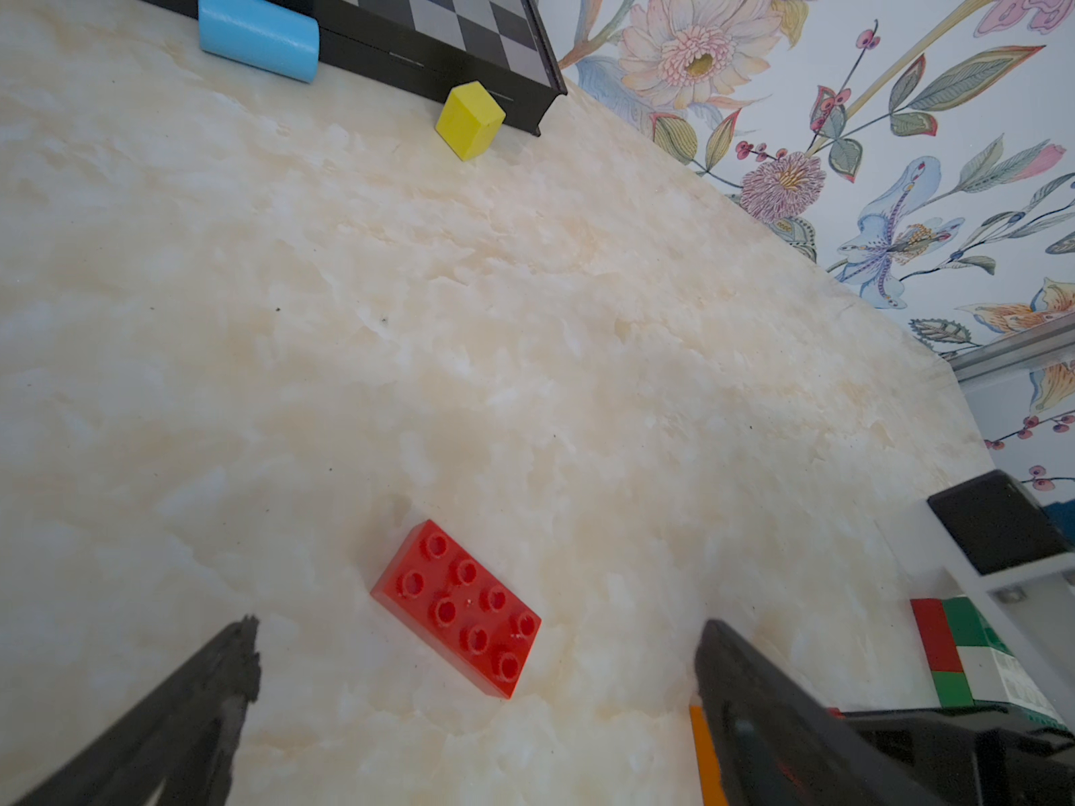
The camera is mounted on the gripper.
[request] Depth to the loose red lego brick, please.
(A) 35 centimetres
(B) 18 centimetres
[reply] B
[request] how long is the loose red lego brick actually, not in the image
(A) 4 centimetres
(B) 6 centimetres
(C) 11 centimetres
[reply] B
